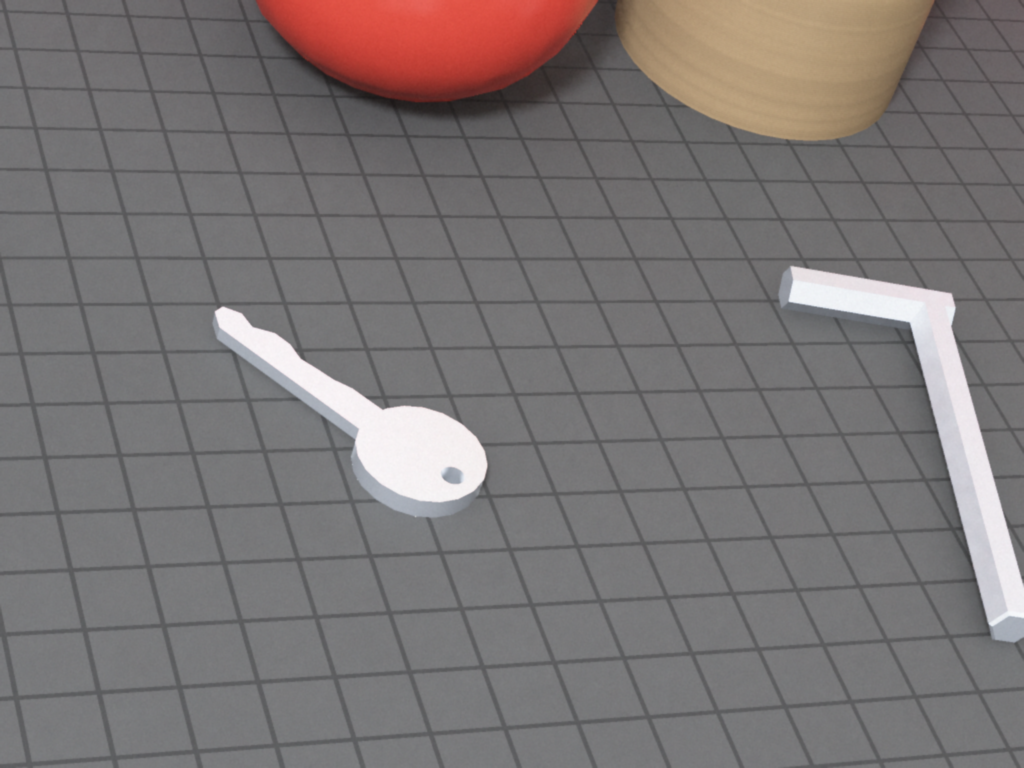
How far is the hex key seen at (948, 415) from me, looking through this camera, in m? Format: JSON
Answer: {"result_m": 0.433}
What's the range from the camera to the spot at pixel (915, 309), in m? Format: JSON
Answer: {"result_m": 0.453}
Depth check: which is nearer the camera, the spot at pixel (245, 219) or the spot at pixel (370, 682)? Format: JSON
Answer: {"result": "spot at pixel (370, 682)"}
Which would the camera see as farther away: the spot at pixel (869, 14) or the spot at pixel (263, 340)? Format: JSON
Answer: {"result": "spot at pixel (869, 14)"}
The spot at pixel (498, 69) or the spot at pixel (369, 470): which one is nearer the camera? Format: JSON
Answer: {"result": "spot at pixel (369, 470)"}
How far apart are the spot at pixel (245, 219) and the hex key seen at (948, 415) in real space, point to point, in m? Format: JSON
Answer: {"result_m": 0.127}
